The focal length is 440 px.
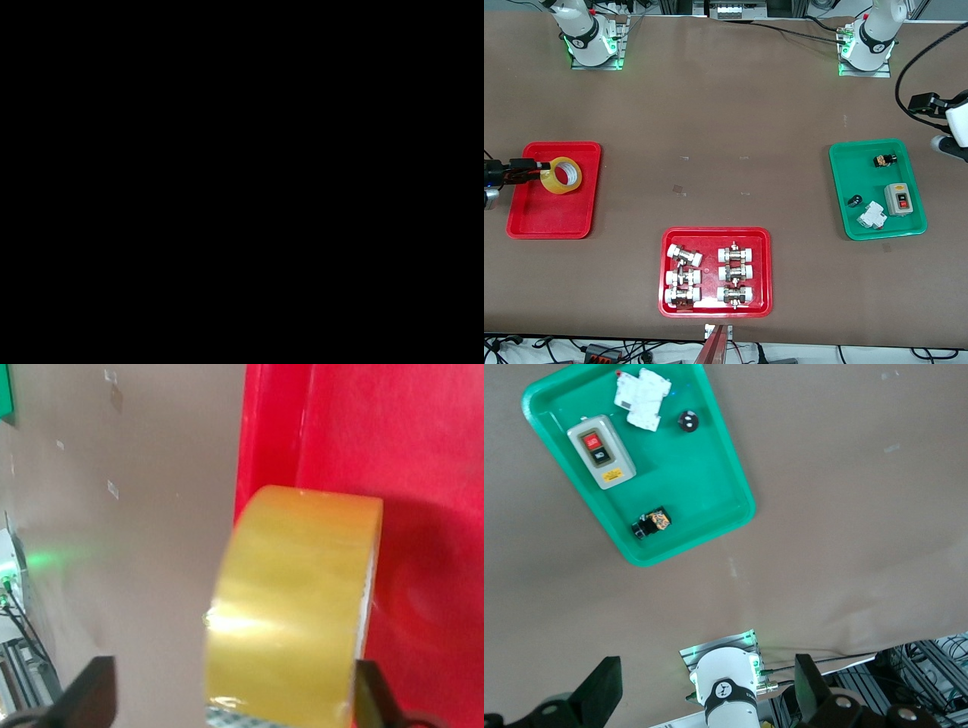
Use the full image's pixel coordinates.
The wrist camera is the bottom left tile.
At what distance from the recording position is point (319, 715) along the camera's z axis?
16.0 centimetres

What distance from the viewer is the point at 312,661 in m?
0.156

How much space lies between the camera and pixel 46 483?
783mm

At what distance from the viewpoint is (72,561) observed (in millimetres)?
744

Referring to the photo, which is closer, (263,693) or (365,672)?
(365,672)

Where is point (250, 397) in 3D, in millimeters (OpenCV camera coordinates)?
(5, -83, 241)

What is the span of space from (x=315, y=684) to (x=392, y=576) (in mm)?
94

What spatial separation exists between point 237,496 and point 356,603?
0.136 metres

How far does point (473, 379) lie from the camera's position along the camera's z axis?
6.68 inches

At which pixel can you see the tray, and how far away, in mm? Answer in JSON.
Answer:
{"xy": [469, 409], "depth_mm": 174}

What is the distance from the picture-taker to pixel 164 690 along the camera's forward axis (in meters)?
0.531

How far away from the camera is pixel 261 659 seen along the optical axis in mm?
164

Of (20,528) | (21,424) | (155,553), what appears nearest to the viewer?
(155,553)

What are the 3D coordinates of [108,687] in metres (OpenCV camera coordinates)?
(-0.044, 0.047, 0.153)

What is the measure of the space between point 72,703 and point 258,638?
6.5cm

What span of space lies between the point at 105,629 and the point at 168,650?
0.690 feet

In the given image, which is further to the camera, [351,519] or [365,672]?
[351,519]

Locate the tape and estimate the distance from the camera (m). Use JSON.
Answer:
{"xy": [294, 614], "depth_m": 0.160}

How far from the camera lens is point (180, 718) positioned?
0.510 meters
